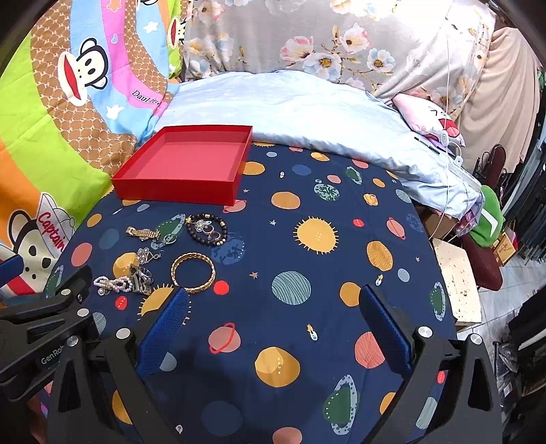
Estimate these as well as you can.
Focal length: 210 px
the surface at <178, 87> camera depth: 69.9 cm
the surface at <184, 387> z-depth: 15.9 cm
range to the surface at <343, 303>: 24.8 cm
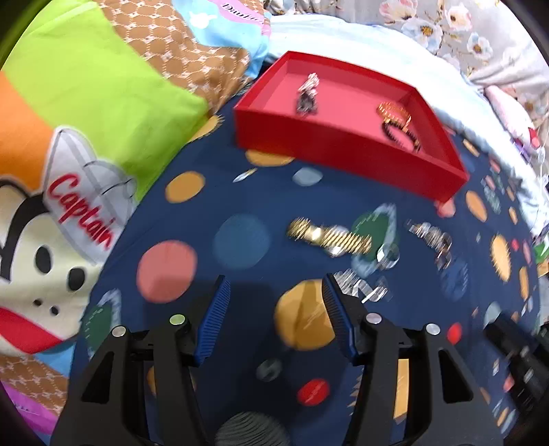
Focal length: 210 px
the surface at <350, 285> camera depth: 14.3 cm
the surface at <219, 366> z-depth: 11.0 cm
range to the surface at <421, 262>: 15.3 cm
